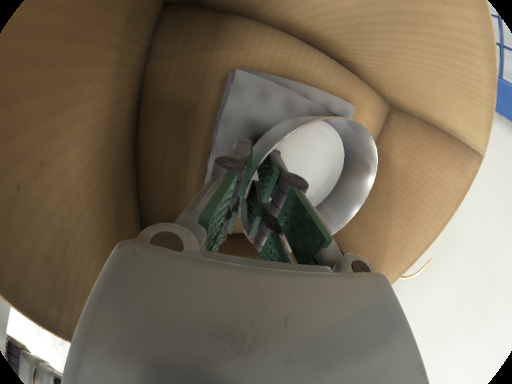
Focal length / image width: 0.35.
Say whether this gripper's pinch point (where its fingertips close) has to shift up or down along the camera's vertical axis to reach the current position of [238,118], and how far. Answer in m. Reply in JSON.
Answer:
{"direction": "up", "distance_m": 0.054}

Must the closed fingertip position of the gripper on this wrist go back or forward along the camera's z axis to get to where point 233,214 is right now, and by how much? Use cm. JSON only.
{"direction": "back", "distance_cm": 2.2}

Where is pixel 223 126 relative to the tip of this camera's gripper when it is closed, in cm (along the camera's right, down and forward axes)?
(-2.2, -4.7, 1.1)

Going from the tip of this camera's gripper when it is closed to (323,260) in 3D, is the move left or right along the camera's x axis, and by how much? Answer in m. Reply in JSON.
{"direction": "right", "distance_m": 0.028}

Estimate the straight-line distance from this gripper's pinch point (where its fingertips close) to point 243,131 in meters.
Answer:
0.052

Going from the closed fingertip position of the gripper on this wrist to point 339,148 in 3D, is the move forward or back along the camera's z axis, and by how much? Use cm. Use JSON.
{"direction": "forward", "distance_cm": 4.2}

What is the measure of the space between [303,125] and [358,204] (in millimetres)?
124

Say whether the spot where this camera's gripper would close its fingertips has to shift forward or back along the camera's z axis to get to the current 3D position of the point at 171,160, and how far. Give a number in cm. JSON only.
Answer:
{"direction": "forward", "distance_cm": 3.1}

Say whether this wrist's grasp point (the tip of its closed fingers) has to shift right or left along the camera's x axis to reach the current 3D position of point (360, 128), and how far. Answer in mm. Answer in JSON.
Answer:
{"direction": "right", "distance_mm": 85}

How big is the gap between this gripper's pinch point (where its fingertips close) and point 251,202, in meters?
0.014

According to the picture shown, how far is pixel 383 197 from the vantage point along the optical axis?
8.49 inches

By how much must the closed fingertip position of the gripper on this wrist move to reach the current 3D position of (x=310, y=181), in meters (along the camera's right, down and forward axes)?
(0.063, -0.005, 0.059)

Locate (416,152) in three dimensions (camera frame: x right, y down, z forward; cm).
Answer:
(20.9, -5.2, 16.8)

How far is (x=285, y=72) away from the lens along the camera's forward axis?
0.141m

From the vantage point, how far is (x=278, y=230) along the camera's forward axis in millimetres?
101

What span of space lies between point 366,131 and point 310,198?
104mm

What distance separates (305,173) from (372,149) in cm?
7.1

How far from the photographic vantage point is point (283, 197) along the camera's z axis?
0.090 metres

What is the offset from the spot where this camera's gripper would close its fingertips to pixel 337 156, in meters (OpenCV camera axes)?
(0.091, -0.031, 0.049)

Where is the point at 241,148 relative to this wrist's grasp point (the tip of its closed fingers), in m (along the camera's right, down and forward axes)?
(-0.004, -0.020, -0.020)
